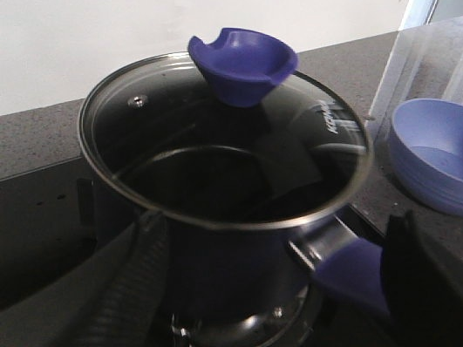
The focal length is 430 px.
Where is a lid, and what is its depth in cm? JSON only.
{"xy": [138, 122], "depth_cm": 26.2}
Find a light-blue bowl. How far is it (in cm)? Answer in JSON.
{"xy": [456, 157], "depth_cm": 49.2}
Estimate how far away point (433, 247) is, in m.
0.094
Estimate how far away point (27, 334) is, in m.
0.061
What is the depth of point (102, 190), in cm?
21.8
